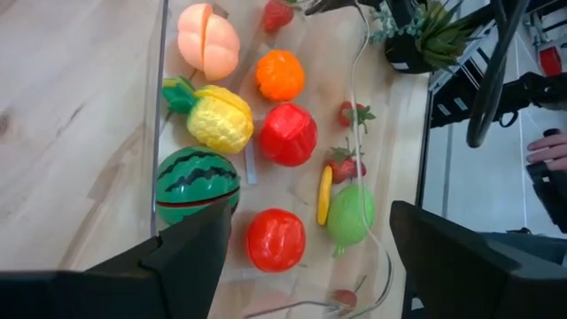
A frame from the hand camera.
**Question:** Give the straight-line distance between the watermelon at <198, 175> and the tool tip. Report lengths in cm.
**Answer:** It measures 10.9 centimeters.

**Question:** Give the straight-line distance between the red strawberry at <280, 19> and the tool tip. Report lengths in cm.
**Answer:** It measures 27.0 centimeters.

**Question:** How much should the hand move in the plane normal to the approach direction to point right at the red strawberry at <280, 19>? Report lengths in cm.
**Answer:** The gripper should go 1.7 centimeters to the left and 9.6 centimeters up.

